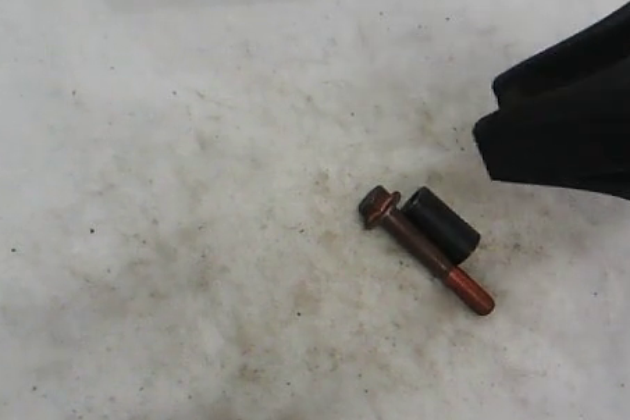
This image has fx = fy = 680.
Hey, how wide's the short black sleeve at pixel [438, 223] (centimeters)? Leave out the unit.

1.6

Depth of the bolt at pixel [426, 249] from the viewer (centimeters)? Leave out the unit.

28.6

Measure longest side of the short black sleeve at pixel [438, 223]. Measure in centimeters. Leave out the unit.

3.5

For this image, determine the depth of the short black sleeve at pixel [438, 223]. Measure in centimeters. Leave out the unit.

28.7

